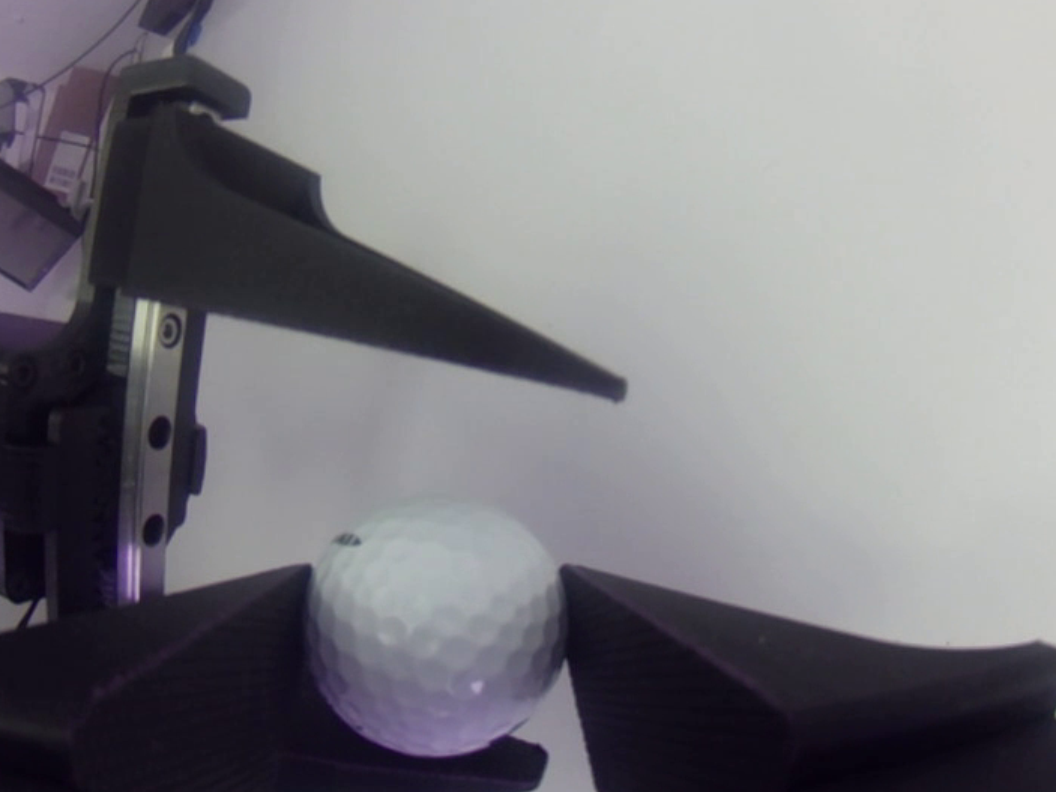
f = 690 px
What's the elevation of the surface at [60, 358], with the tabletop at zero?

Its height is 18.5cm.

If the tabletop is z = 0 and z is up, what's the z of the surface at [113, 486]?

Its height is 16.9cm.

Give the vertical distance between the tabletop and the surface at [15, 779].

It's 19.8cm up.

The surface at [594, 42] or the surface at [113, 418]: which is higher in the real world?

It's the surface at [113, 418].

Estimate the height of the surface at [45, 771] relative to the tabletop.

It's 19.5cm up.

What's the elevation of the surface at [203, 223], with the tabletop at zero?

It's 17.1cm up.

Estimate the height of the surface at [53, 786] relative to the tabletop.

It's 19.4cm up.

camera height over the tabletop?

It's 20.6cm up.

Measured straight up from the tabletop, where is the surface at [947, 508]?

Its height is 0.0cm.

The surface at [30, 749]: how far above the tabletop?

It's 19.6cm up.

